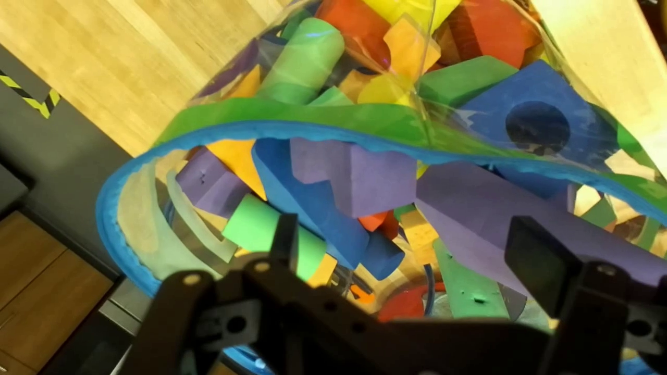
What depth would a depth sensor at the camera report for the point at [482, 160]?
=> ~0.157 m
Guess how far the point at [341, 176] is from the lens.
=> ~0.185 m
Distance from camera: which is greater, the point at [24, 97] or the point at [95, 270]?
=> the point at [95, 270]
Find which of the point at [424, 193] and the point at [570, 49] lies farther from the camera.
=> the point at [570, 49]
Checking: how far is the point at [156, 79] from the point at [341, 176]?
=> ~0.405 m
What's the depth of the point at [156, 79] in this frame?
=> ~0.490 m
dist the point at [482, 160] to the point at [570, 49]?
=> ~0.309 m
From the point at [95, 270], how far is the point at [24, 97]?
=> ~1.061 m
